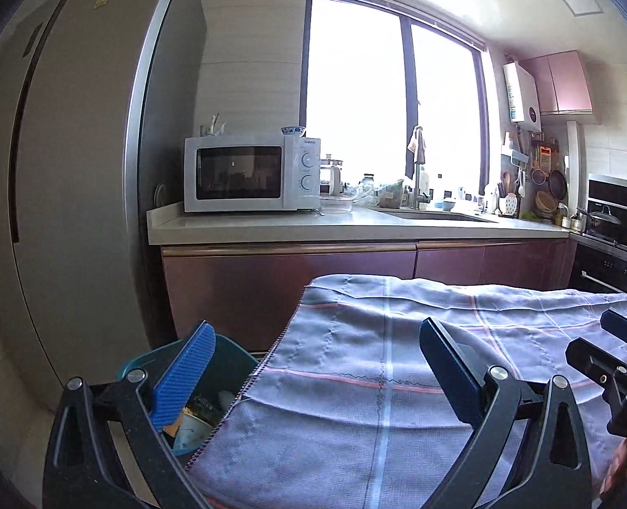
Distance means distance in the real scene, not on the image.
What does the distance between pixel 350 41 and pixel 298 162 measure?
106.8 centimetres

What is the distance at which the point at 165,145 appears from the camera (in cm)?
66.1

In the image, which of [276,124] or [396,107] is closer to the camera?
[276,124]

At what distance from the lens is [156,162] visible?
60.4cm

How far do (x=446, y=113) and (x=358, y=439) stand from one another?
187.3cm

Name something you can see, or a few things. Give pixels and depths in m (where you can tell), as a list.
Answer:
- counter (335,226): 0.655 m
- cloth-covered table (397,395): 0.209 m
- stove (612,230)
- teal trash bin (225,364): 0.376 m
- white microwave (248,174): 0.765 m
- tall grey fridge (66,189)

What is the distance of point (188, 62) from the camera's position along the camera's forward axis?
27.65 inches

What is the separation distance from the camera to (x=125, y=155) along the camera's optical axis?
0.41m

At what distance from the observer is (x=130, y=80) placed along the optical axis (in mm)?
358

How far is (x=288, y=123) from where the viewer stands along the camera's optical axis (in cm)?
108.5

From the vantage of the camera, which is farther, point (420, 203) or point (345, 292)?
point (420, 203)

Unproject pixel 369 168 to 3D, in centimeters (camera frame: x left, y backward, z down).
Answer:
(-31.2, -134.6, -48.1)

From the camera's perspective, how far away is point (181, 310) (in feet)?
2.06

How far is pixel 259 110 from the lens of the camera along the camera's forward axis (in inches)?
40.68

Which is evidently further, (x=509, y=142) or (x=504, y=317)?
(x=509, y=142)

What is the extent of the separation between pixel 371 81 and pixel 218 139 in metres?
1.05

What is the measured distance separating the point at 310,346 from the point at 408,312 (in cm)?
16.6

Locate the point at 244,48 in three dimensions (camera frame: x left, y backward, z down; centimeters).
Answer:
(34.3, -91.2, -100.7)
